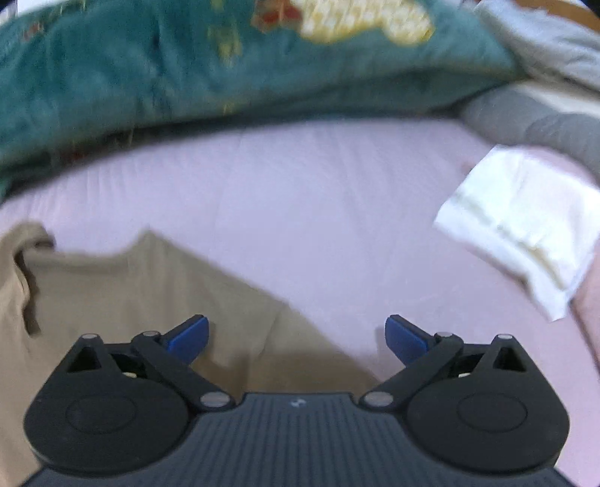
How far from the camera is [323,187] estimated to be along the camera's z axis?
30.6 centimetres

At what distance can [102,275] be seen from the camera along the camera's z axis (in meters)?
0.20

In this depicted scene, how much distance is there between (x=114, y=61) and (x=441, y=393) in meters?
0.44

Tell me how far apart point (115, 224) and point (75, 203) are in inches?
4.52

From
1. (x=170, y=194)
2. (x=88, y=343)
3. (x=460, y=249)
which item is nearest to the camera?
(x=88, y=343)

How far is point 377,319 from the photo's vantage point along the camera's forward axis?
0.20 meters

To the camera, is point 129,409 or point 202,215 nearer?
point 129,409

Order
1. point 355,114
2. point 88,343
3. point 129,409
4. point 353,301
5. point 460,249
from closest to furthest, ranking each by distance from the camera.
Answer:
point 129,409 < point 88,343 < point 353,301 < point 460,249 < point 355,114

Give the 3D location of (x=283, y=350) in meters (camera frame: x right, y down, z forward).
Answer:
(-0.009, 0.059, 0.158)

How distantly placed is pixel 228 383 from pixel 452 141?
1.602ft

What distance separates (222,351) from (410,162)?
33.3cm

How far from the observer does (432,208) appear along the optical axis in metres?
0.29

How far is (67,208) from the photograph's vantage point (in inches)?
11.38

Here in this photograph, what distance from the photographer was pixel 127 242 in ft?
0.82

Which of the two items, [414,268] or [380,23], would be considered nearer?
[414,268]

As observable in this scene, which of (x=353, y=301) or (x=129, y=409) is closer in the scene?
(x=129, y=409)

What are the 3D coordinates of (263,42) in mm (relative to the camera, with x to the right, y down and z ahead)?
(-45, -270, 280)

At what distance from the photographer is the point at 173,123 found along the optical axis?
361 mm

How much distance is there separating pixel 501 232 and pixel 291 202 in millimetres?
226

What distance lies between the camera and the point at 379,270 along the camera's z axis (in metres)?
0.23

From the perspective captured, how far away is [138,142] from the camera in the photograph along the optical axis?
386 mm

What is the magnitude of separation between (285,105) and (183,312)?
325 millimetres

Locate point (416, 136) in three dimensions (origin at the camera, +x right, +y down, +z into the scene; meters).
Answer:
(0.196, -0.193, 0.407)
